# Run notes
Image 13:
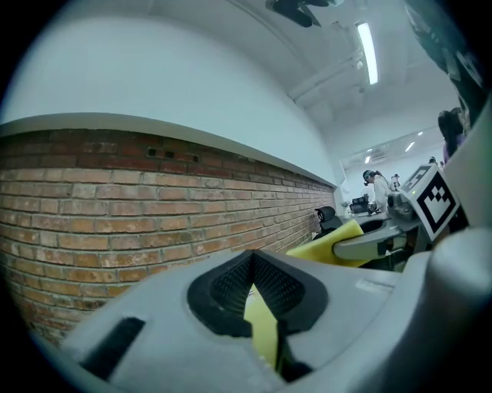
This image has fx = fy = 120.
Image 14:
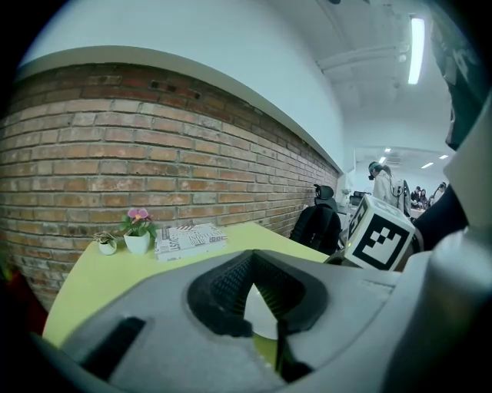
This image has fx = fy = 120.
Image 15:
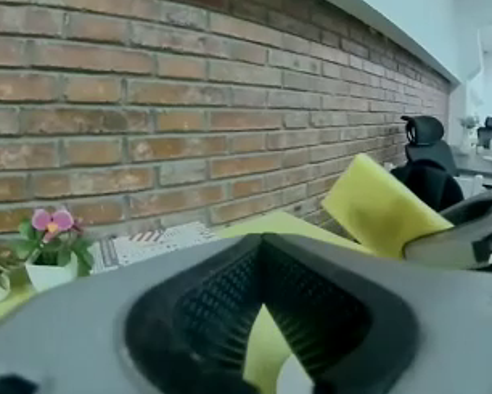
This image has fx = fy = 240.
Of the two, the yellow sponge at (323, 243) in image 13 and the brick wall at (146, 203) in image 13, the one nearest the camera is the yellow sponge.
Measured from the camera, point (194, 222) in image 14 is 0.491 meters away.
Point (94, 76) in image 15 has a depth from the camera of 0.369 meters.
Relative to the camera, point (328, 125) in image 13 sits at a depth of 2.488 meters.
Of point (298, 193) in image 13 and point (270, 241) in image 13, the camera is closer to point (270, 241) in image 13.
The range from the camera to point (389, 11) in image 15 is 0.662 meters.
